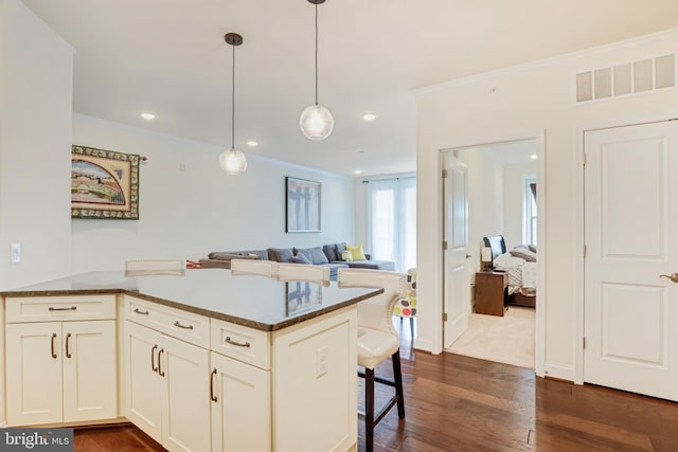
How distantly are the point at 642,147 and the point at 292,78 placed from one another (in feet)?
9.50

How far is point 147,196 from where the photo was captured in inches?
186

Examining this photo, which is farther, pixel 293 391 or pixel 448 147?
pixel 448 147

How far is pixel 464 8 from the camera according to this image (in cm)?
213

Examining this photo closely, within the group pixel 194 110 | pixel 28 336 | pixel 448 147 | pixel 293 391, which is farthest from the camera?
pixel 194 110

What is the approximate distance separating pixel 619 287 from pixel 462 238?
5.02ft

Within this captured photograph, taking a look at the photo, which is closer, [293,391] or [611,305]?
[293,391]

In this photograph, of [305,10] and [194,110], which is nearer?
[305,10]

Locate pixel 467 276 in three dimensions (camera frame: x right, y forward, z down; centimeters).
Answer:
(163, 421, 64)

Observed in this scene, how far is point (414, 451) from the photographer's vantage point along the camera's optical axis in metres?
1.89

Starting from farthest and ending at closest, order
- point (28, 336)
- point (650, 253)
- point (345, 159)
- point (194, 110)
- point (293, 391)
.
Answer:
1. point (345, 159)
2. point (194, 110)
3. point (650, 253)
4. point (28, 336)
5. point (293, 391)

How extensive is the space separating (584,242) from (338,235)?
6348mm

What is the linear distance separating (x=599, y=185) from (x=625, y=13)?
1.18 meters

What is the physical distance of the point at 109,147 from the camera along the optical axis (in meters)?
4.35

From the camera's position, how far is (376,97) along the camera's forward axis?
11.8 feet

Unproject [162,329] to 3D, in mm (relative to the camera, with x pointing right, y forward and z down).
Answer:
(-924, 1745, 544)

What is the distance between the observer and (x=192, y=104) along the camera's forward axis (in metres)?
3.76

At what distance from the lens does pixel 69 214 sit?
251 cm

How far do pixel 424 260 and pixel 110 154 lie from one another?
414cm

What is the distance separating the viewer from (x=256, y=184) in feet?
21.0

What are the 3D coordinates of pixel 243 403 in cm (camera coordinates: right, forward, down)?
(-40, 138, 74)

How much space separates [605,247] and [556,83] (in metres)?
1.40

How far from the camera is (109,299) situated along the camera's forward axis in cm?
201
